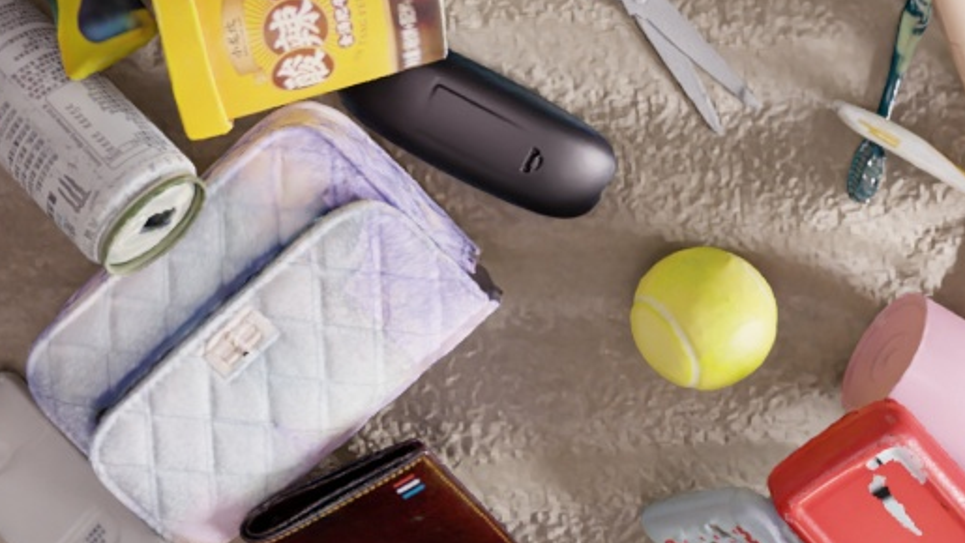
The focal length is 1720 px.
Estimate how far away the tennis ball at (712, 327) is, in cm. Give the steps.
Edge pixels: (629, 318), (779, 318)
Actual span across the line of sight ~ 6.8 cm
Apparent span = 779 - 629 = 150 px
Distance = focal length * actual span / apparent span = 1720 * 6.8 / 150 = 78.0 cm
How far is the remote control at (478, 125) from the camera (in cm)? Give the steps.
Edge pixels: (359, 85), (593, 209)
Actual span across the line of sight ~ 12.0 cm
Apparent span = sqrt((593 - 359)**2 + (209 - 85)**2) = 265 px
Distance = focal length * actual span / apparent span = 1720 * 12.0 / 265 = 77.9 cm
